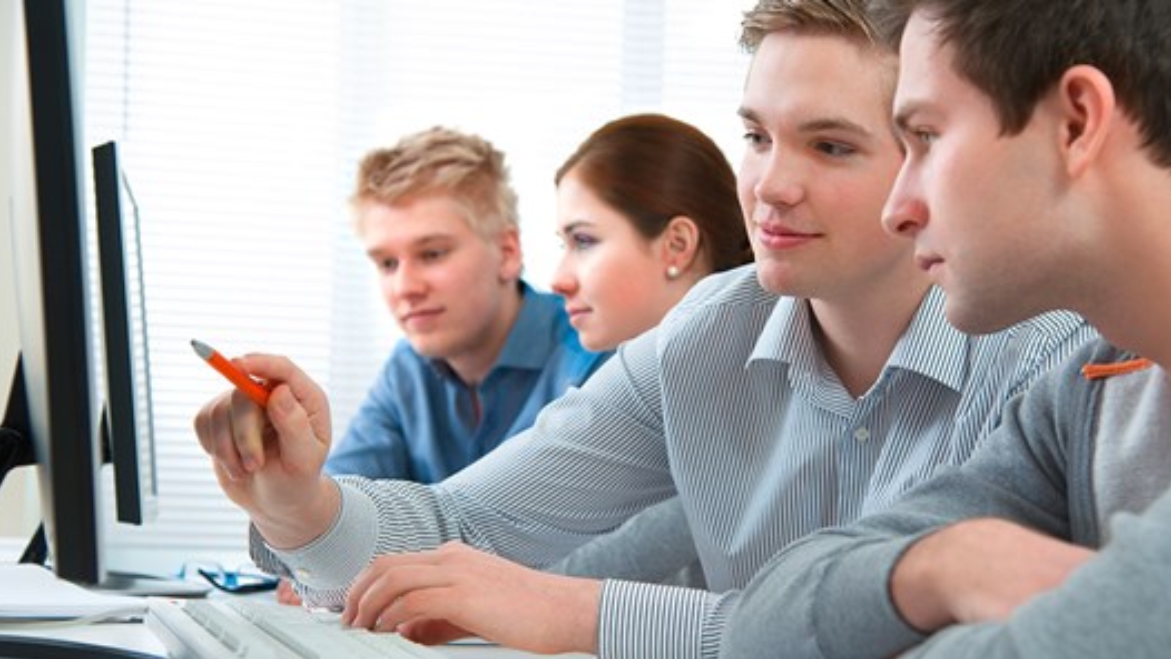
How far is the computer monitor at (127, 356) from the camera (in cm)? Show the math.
Edge pixels: (111, 139), (137, 524)
True span ≈ 27.7 cm
Span in the image = √((137 − 111)² + (524 − 139)²) = 386 px
Focal length ≈ 1680 px
Distance from the camera = focal length × true span / span in the image = 1680 × 27.7 / 386 = 120.6 cm
